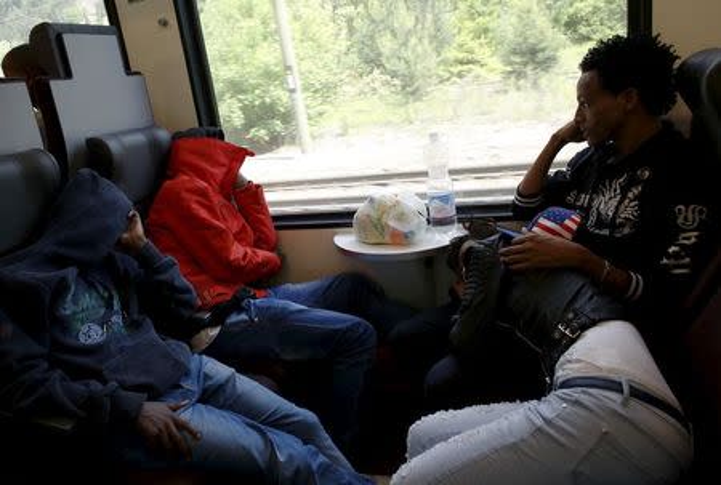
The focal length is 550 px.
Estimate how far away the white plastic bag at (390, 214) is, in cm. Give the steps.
Endpoints: (352, 218), (427, 218)
Physical span ≈ 24.0 cm
Span in pixels = 427 − 352 = 75 px
Distance = focal length × physical span ÷ span in pixels = 550 × 24.0 ÷ 75 = 176.0 cm
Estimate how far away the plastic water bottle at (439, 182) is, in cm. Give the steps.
Endpoints: (434, 131), (444, 233)
Physical span ≈ 36.3 cm
Span in pixels = √((444 − 434)² + (233 − 131)²) = 102 px
Distance = focal length × physical span ÷ span in pixels = 550 × 36.3 ÷ 102 = 195.7 cm
